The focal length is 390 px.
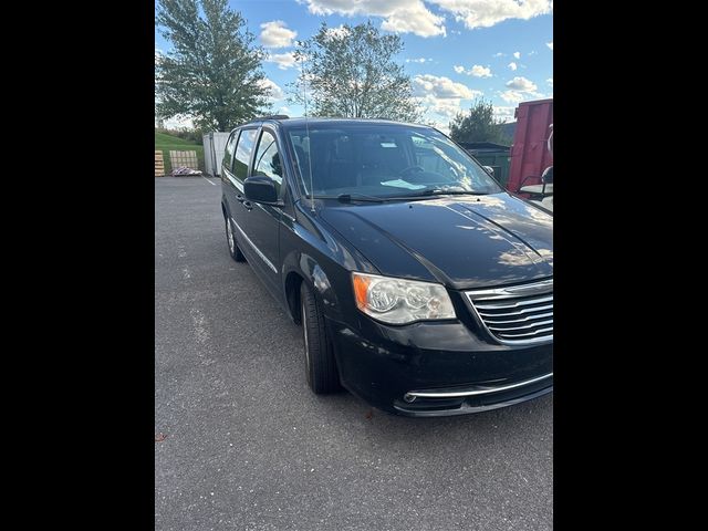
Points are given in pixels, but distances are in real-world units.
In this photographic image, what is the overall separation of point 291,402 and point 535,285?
155cm

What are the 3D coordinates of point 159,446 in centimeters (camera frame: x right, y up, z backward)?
(-104, -97, -206)

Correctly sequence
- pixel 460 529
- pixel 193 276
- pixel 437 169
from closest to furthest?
pixel 460 529 < pixel 437 169 < pixel 193 276

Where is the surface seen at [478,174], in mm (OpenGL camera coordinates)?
(1072, 786, -3318)

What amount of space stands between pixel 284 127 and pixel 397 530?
2.82 m

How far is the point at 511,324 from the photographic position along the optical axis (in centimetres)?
179

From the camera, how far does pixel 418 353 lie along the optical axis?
171cm

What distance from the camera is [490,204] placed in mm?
2717

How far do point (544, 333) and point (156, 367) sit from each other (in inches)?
102

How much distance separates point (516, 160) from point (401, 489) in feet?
28.4

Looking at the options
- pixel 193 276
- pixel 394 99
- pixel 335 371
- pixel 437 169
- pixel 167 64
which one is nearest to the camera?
pixel 335 371

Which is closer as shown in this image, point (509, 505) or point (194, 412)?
point (509, 505)

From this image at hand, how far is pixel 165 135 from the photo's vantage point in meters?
33.9

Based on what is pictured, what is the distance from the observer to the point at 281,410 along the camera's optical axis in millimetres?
2299

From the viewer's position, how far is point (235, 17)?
2303 cm

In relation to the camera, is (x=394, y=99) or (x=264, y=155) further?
(x=394, y=99)

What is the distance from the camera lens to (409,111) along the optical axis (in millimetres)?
13836

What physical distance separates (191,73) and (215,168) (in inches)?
377

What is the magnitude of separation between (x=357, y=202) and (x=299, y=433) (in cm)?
145

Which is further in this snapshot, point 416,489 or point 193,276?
point 193,276

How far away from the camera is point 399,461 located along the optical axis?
1913 mm

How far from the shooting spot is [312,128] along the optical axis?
124 inches

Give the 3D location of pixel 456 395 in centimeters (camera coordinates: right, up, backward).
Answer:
(47, -60, -179)
